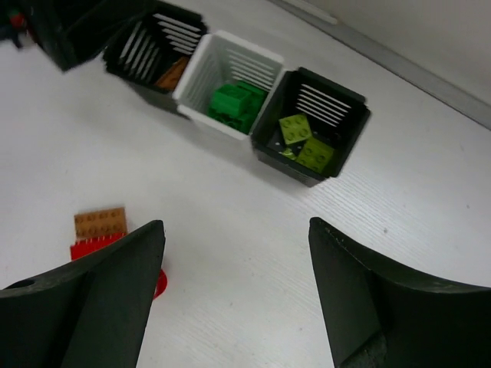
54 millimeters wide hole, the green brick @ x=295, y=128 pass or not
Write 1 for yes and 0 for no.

1

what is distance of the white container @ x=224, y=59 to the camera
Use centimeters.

Its depth is about 32.6 centimeters.

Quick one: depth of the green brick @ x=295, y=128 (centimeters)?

35.3 centimeters or so.

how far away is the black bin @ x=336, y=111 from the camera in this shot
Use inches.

It's 12.3 inches away.

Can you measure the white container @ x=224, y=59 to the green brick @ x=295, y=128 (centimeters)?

It comes to 11.0 centimeters.

